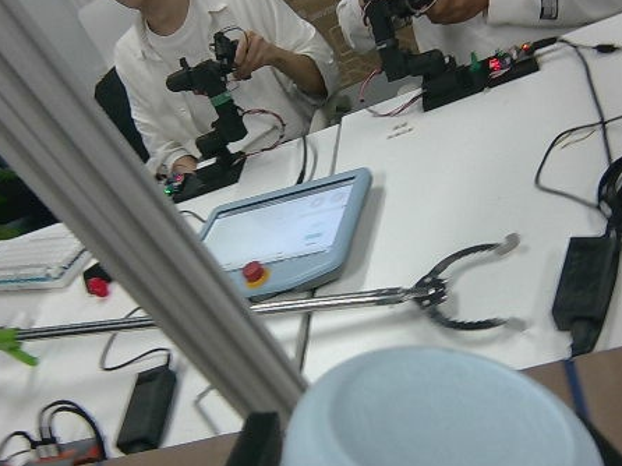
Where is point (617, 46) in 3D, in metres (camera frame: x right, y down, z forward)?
(0.458, -0.279, 0.929)

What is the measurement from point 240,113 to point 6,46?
80.4 cm

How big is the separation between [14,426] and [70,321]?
0.193m

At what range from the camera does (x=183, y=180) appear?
125.2 centimetres

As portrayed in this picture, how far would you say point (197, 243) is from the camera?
0.465 m

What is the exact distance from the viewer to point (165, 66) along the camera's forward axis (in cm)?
147.8

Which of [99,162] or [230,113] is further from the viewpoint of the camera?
[230,113]

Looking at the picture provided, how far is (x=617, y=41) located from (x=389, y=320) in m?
0.576

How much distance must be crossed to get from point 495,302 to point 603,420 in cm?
23.9

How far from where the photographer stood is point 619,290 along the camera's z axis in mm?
633

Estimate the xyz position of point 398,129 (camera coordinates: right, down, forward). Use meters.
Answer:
(0.145, -0.173, 1.064)

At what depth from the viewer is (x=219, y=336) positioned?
50.5cm

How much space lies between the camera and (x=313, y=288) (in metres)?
0.847

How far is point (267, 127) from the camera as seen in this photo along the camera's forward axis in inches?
50.88

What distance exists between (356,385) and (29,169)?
34.5 centimetres

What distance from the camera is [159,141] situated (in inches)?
63.26

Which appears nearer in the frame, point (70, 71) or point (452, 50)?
point (70, 71)

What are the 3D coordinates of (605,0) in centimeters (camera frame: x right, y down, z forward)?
(54.9, -43.3, 115.3)

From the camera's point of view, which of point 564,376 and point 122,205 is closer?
point 122,205

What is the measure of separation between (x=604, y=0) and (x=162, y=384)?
1.009m

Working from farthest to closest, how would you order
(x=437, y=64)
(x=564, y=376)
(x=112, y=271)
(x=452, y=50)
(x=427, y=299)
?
(x=452, y=50)
(x=437, y=64)
(x=427, y=299)
(x=564, y=376)
(x=112, y=271)

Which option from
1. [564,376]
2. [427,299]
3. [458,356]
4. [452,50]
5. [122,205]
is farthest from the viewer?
[452,50]

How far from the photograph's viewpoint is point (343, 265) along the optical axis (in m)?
0.840
